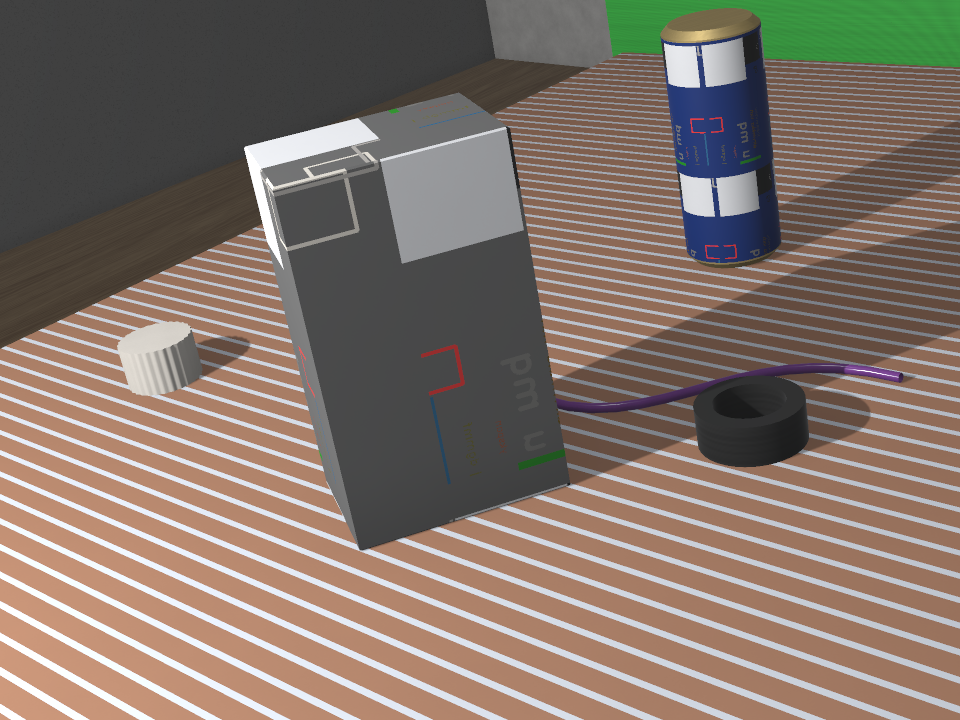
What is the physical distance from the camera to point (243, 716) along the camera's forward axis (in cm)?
54.5

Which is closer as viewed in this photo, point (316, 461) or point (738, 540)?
point (738, 540)

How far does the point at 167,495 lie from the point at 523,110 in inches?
22.94

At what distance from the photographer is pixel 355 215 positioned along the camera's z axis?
0.580 meters

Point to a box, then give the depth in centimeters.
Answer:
(413, 314), 60.2 centimeters

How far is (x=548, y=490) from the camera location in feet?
2.134

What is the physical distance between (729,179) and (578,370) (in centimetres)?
14.5

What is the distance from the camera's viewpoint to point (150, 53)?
398.0 cm

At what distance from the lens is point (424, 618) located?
58.1 centimetres

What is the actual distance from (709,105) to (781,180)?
0.562 feet

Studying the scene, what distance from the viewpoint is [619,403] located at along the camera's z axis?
27.75 inches

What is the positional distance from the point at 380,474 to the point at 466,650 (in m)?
0.096

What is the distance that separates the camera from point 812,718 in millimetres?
491

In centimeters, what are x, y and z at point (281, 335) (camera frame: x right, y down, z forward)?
(-11.3, -1.4, 86.3)

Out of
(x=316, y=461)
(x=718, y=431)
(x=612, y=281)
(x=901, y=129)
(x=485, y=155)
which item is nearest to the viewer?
(x=485, y=155)

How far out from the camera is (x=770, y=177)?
2.703ft

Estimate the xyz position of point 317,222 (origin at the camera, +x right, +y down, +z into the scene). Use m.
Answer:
(-0.062, -0.052, 0.576)

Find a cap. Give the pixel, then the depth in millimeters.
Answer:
[160,358], 809 millimeters

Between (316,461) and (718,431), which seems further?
(316,461)
